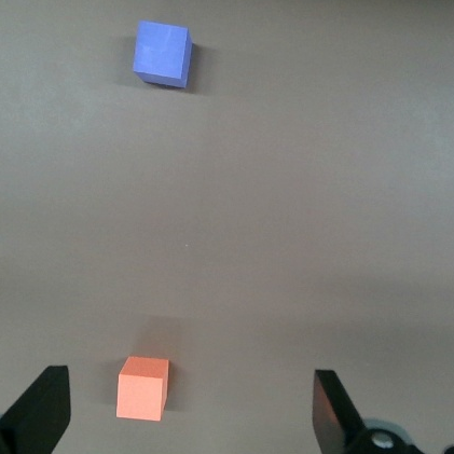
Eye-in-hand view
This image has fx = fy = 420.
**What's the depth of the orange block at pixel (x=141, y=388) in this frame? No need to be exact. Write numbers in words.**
Twenty-two inches

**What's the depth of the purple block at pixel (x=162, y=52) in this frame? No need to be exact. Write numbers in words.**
Twenty inches

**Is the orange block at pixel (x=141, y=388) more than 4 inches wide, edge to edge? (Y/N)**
N

